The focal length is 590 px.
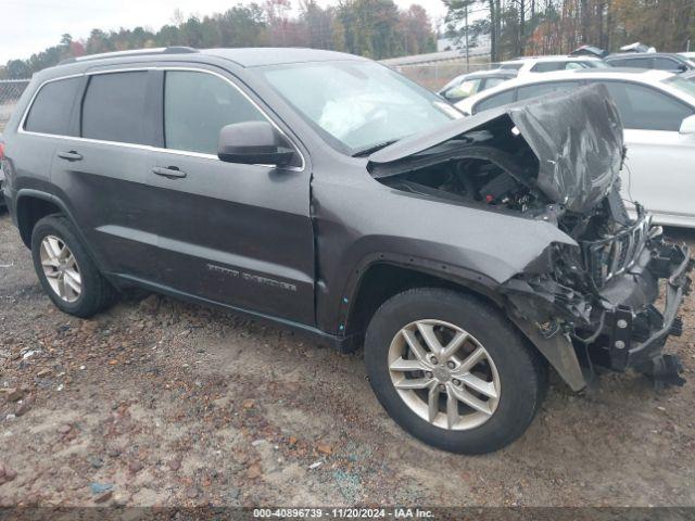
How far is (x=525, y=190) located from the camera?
9.19 ft

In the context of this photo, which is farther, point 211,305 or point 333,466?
point 211,305

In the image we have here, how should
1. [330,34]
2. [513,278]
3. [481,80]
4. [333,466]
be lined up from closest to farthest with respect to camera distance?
1. [513,278]
2. [333,466]
3. [481,80]
4. [330,34]

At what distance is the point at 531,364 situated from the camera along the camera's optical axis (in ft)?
8.32

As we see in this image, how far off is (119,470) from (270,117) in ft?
6.31

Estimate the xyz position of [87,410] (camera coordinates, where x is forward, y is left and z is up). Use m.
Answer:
(3.40, 1.49, -0.86)

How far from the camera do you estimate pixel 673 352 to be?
3.61 m

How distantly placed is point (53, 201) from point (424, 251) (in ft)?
9.58

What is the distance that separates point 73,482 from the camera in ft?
9.30

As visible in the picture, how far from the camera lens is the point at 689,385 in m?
3.28

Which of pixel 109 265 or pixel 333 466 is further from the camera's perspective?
pixel 109 265

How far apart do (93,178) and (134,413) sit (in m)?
1.57

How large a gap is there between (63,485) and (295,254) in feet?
5.13

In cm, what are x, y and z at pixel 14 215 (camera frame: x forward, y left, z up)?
(462, 259, 35)

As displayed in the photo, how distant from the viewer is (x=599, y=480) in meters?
2.66

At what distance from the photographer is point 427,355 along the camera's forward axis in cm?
280

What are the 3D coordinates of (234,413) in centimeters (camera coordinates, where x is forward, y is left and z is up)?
(330, 63, -85)

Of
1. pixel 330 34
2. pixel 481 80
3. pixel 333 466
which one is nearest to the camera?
pixel 333 466

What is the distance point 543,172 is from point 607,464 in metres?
1.39

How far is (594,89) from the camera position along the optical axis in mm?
3492

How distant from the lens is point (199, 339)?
4.16 m

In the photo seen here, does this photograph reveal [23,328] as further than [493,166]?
Yes

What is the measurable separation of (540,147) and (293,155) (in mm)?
1199
